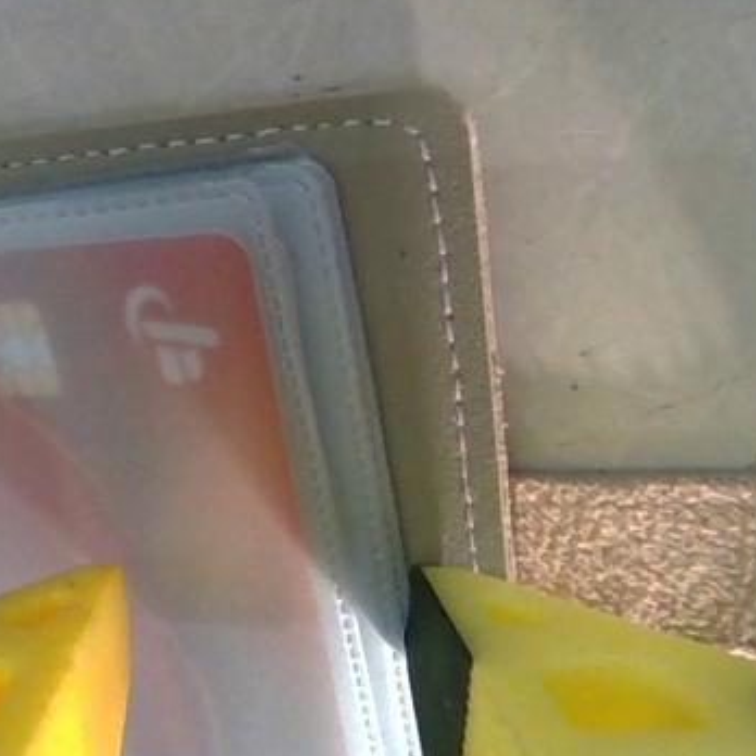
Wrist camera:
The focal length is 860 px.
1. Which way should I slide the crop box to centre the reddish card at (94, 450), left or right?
Left
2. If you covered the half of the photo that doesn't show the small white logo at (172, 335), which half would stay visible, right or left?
Left
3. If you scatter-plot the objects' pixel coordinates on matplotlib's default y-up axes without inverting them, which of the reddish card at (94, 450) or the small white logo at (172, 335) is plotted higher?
The reddish card
